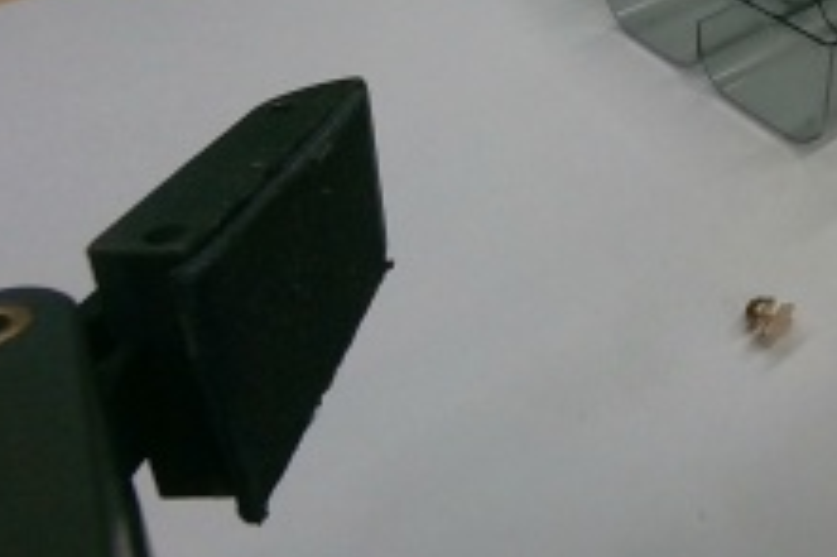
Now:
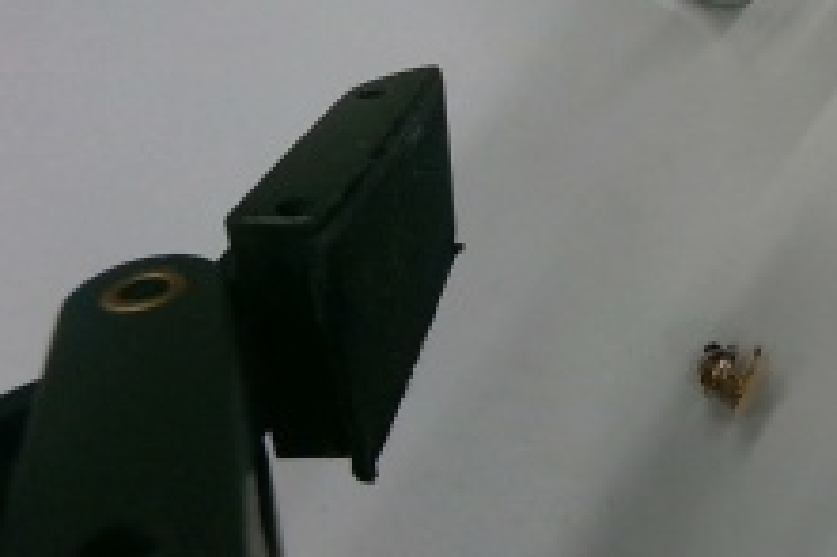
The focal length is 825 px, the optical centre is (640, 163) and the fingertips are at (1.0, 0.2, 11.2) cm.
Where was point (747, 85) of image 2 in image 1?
[808, 187]
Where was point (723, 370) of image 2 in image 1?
[764, 310]
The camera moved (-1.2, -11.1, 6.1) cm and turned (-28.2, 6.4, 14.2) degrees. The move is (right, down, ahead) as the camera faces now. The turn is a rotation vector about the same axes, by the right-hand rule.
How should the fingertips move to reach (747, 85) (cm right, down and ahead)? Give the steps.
In image 1: (808, 187)
Lens distortion: small
Corrected for the turn = (808, 187) rotated by (28.2, -6.4, -14.2) degrees = (674, -279)
Shift in y = -279 - 85 = -364 px
Pixels from centre = -279 - 163 = -442 px
Depth = (focal length * move down - pixels from centre * move ahead) / shift = (825 * (-11.1) - (-442) * 6.1) / (-364) = (-9157.5 - (-2696.2)) / (-364) = -6461.3 / (-364) = 17.8 cm
Right of the camera = (x - centre x) * depth / focal length = (747 - 640) * 17.8 / 825 = 2.3 cm
Down from the camera = (y - centre y) * depth / focal length = (85 - 163) * 17.8 / 825 = -1.7 cm
From the fingertips = (right, down, depth) - fingertips = (2.3, -1.7, 17.8) - (1.0, 0.2, 11.2) = (1.3, -1.9, 6.6) cm
Between the fingers? no
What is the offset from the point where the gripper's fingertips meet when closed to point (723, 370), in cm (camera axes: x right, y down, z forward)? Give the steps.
In image 1: (764, 310)
Lens distortion: small
Corrected for the turn = (764, 310) rotated by (28.2, -6.4, -14.2) degrees = (654, -127)
Shift in y = -127 - 370 = -497 px
Pixels from centre = -127 - 163 = -290 px
Depth = (focal length * move down - pixels from centre * move ahead) / shift = (825 * (-11.1) - (-290) * 6.1) / (-497) = (-9157.5 - (-1769)) / (-497) = -7388.5 / (-497) = 14.9 cm
Right of the camera = (x - centre x) * depth / focal length = (723 - 640) * 14.9 / 825 = 1.5 cm
Down from the camera = (y - centre y) * depth / focal length = (370 - 163) * 14.9 / 825 = 3.7 cm
From the fingertips = (right, down, depth) - fingertips = (1.5, 3.7, 14.9) - (1.0, 0.2, 11.2) = (0.5, 3.5, 3.7) cm
Between the fingers? no
